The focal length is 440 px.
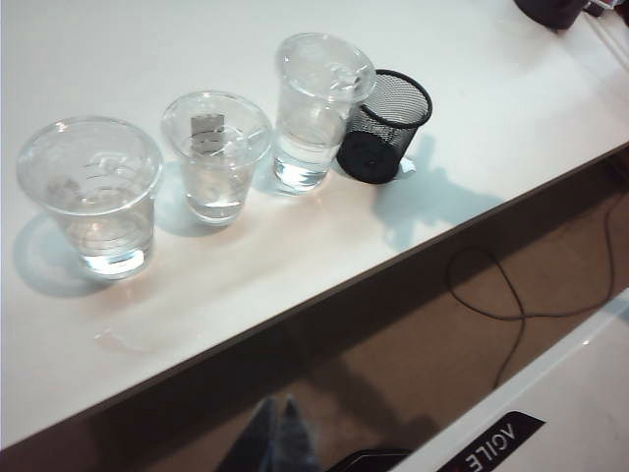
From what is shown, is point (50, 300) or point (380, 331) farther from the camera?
point (380, 331)

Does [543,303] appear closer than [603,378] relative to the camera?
No

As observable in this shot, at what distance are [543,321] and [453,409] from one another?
47.4cm

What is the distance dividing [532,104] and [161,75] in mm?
568

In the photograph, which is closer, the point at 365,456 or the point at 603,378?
the point at 603,378

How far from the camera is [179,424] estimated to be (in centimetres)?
104.7

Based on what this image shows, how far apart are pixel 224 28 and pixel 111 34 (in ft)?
0.50

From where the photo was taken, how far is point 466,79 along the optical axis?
2.386 ft

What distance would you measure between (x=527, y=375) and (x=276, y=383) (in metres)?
0.80

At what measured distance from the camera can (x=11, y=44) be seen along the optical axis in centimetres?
53.9

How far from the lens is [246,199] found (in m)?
0.50

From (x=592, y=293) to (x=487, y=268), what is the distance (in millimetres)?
399

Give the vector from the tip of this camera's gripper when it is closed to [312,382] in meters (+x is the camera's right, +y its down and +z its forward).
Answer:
(-0.019, 0.343, 1.079)

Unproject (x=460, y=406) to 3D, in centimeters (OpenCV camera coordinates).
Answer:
(37.9, 46.7, 123.7)

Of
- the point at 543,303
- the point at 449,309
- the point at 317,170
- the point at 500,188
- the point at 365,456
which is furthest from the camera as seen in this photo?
the point at 543,303

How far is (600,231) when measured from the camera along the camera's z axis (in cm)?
176.3

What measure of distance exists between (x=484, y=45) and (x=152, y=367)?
74.9cm

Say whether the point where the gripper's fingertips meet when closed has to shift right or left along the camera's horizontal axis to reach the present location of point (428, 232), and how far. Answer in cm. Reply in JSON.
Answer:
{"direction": "right", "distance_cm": 13.4}

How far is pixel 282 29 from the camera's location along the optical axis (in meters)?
0.68

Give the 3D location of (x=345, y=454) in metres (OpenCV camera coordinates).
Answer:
(0.055, 0.534, 1.100)

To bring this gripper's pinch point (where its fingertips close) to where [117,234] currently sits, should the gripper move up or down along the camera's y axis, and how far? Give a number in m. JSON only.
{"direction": "up", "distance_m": 0.040}

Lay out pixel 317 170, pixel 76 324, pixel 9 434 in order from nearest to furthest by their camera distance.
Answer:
pixel 9 434 < pixel 76 324 < pixel 317 170

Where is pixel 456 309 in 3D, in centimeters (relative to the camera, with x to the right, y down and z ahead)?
(42.1, 22.7, 140.7)

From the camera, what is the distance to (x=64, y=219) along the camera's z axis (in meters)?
0.31

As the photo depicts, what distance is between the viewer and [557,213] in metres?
1.76

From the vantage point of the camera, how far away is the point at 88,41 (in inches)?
22.51

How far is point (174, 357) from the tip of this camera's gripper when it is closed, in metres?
0.32
